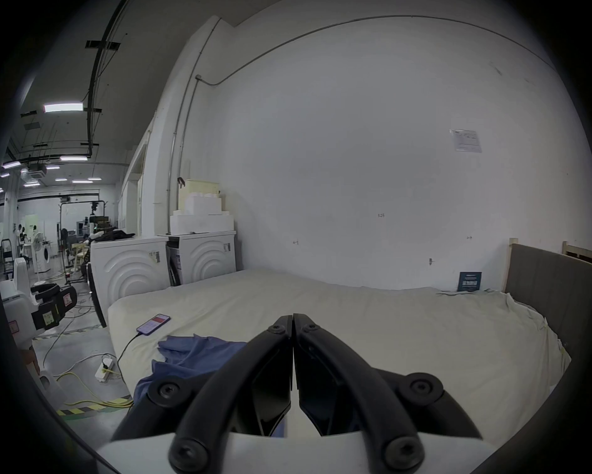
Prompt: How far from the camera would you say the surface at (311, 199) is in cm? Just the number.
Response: 131

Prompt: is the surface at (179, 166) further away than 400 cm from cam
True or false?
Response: False.

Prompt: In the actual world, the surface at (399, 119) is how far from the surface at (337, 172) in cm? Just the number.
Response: 61

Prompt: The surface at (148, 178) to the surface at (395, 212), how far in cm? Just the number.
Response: 273

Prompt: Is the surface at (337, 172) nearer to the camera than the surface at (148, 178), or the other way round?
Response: surface at (337, 172)

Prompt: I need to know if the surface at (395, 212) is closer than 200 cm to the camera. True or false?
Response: True.

